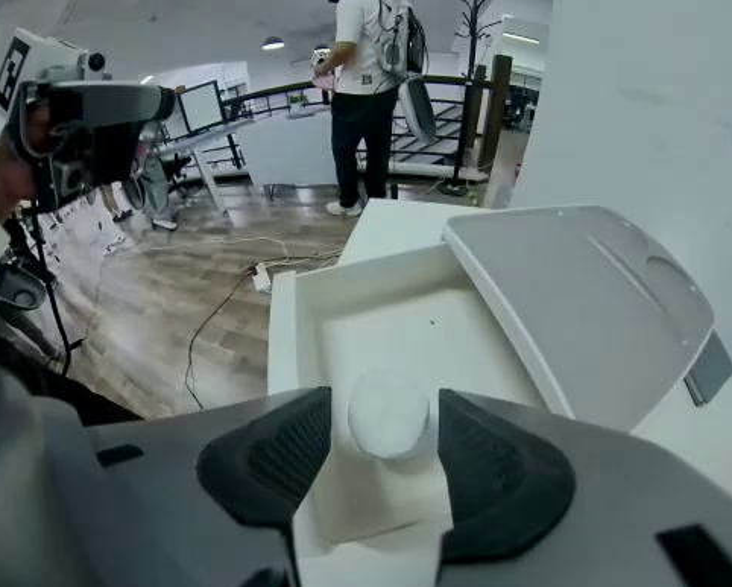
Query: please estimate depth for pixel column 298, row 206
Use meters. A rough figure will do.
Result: 2.04 m
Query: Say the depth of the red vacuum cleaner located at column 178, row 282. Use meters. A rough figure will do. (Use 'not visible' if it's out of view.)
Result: not visible
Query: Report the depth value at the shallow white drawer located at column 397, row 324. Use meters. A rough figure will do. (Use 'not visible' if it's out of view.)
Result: 0.21 m
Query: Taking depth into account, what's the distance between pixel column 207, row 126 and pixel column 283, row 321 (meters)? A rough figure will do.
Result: 2.78 m
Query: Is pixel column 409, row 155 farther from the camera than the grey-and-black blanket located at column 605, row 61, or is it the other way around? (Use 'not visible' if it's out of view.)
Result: not visible
